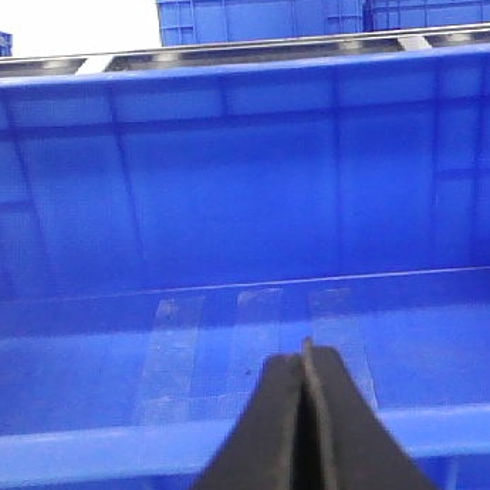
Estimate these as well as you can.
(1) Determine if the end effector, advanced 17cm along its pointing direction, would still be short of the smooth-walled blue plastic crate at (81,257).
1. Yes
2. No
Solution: 1
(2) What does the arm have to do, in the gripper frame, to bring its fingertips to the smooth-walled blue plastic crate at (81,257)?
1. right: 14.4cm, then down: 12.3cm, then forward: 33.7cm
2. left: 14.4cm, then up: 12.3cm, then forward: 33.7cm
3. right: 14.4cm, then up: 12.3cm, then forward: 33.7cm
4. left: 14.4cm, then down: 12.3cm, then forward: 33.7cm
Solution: 4
